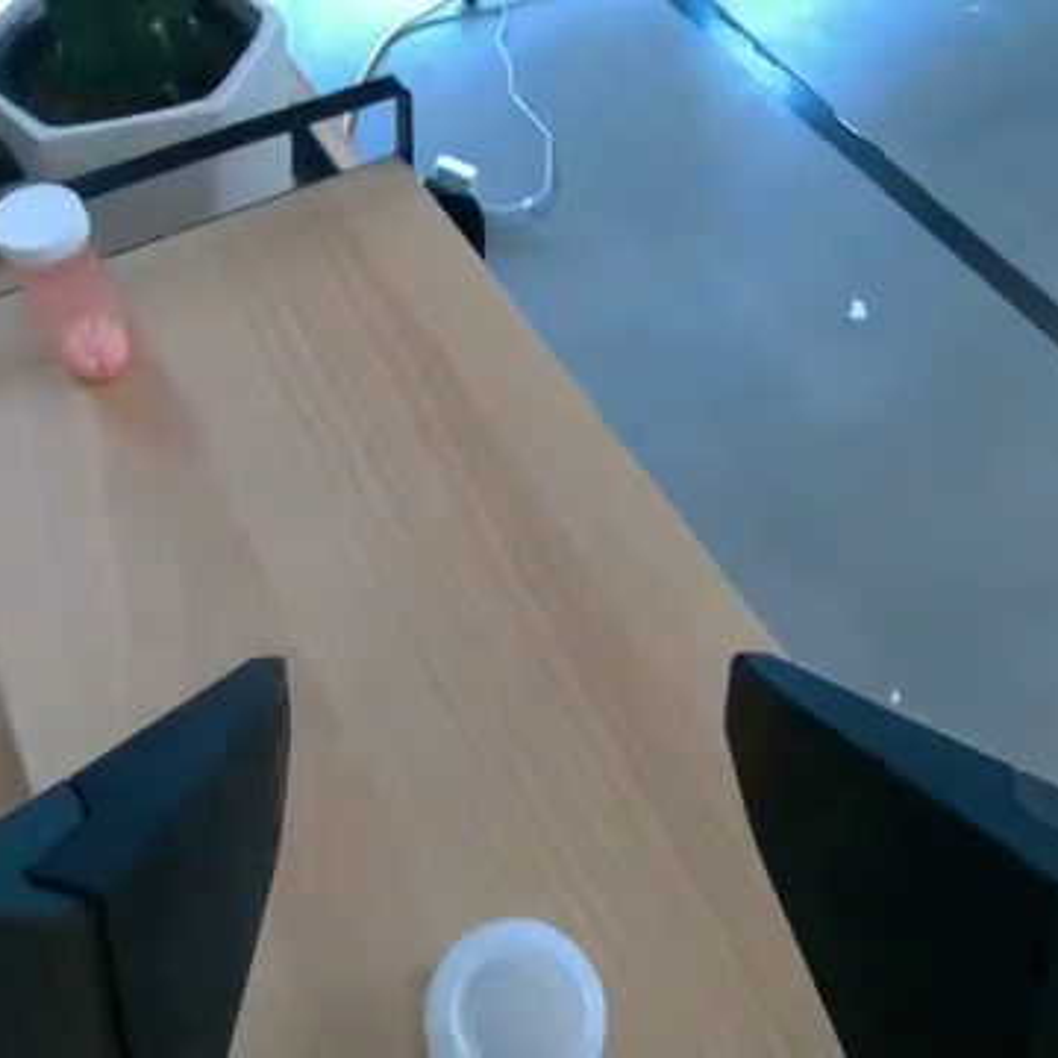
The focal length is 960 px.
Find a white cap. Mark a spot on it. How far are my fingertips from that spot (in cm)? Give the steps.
Where the fingertips would meet: pixel (525, 691), depth ≈ 10.9 cm
White cap: pixel (515, 994), depth ≈ 16.8 cm
Ahead = object depth - fingertip depth = 16.8 - 10.9 = 5.9 cm
Right of the fingertips ≈ 0.4 cm
Down from the fingertips ≈ 6.4 cm
Total distance = √(ahead² + right² + down²) = √(5.9² + 0.4² + 6.4²) = 8.7 cm
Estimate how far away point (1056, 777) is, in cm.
126.2
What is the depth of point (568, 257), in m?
1.745
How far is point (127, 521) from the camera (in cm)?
28.5
